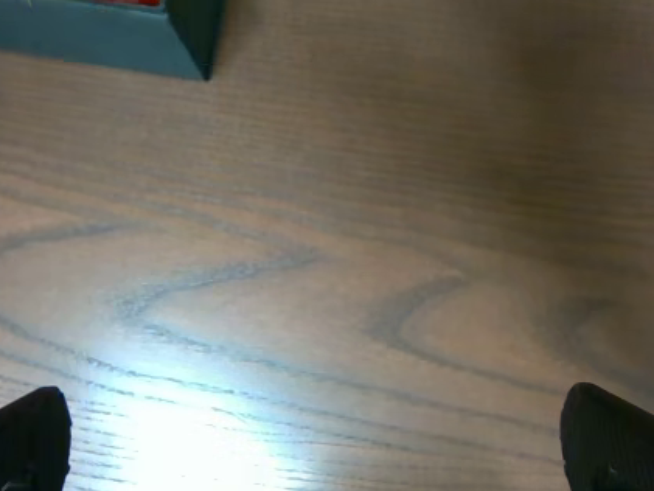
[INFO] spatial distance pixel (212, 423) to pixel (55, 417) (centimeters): 19
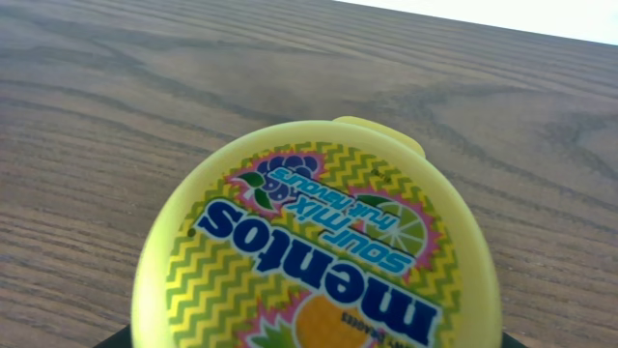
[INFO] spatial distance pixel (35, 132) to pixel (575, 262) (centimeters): 28
